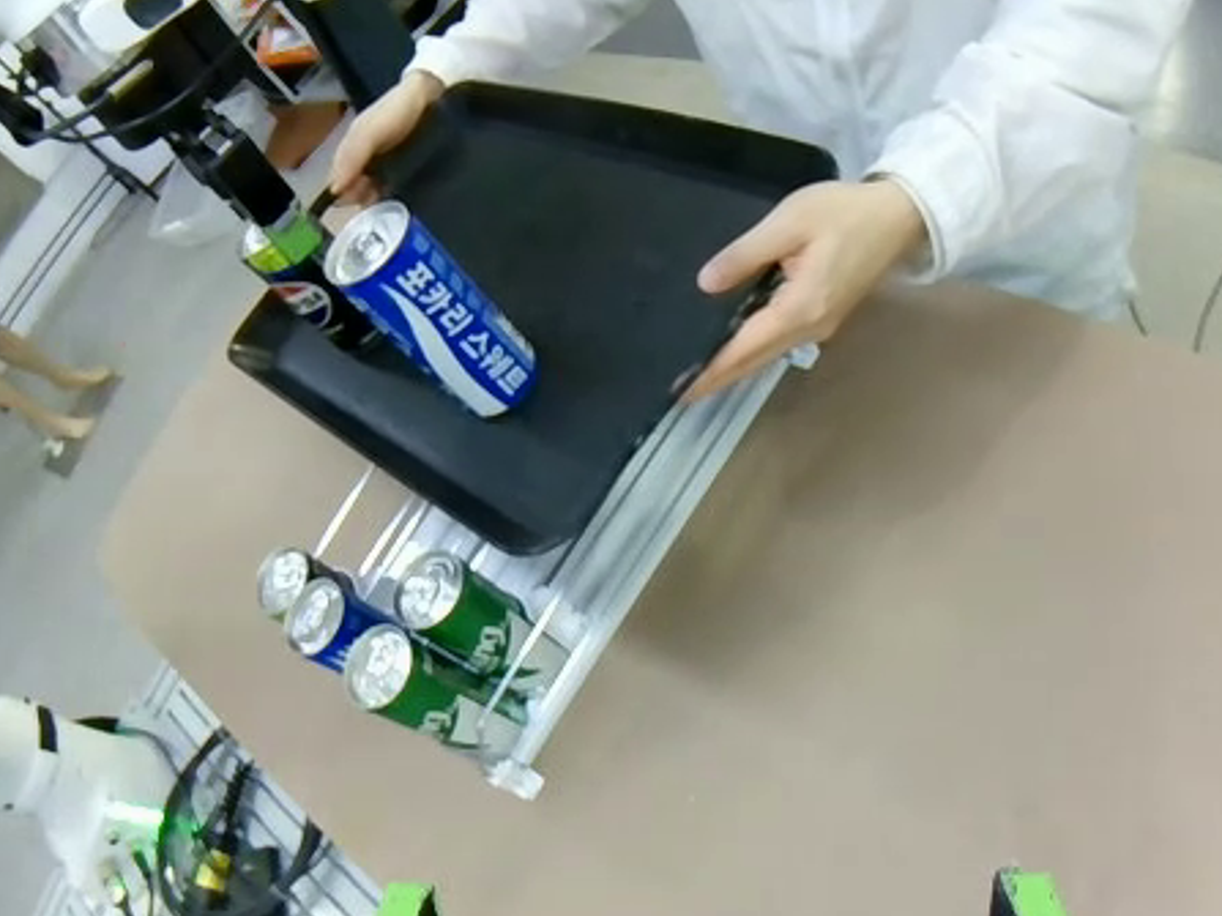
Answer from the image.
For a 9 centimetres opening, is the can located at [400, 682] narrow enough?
Yes.
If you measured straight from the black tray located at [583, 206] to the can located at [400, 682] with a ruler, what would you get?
That's roughly 33 centimetres.
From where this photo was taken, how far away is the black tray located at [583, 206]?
62 centimetres from the camera.
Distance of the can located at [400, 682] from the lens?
Close to 55 centimetres.
